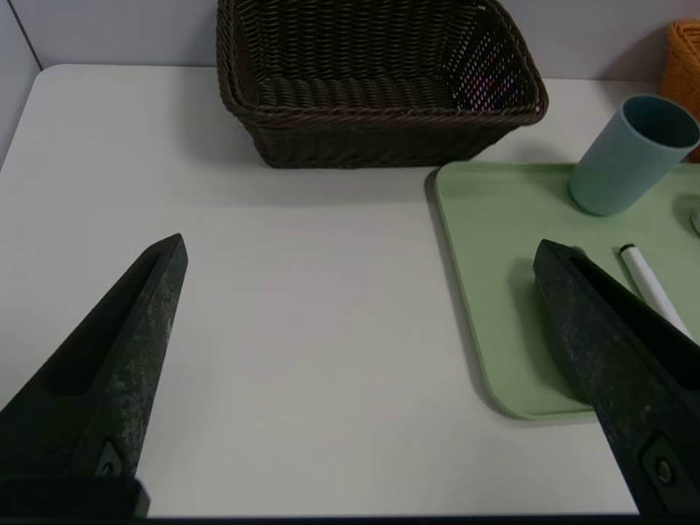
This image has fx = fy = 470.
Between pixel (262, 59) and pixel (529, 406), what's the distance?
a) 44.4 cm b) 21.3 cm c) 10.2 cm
a) 44.4 cm
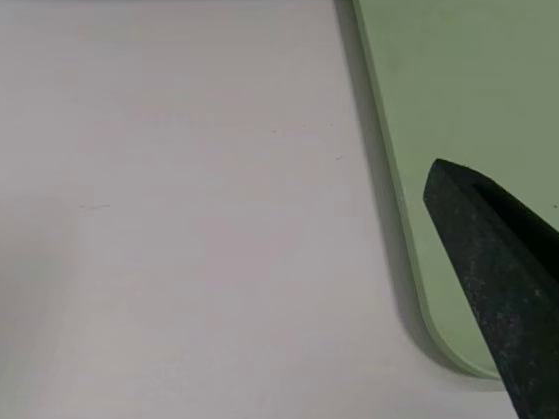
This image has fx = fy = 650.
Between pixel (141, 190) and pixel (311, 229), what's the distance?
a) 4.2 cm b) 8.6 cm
b) 8.6 cm
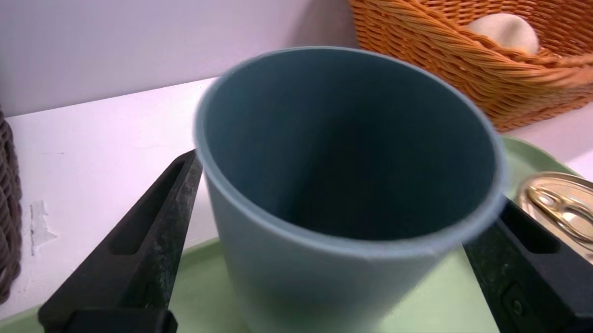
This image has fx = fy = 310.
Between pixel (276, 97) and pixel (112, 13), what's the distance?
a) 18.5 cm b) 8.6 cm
a) 18.5 cm
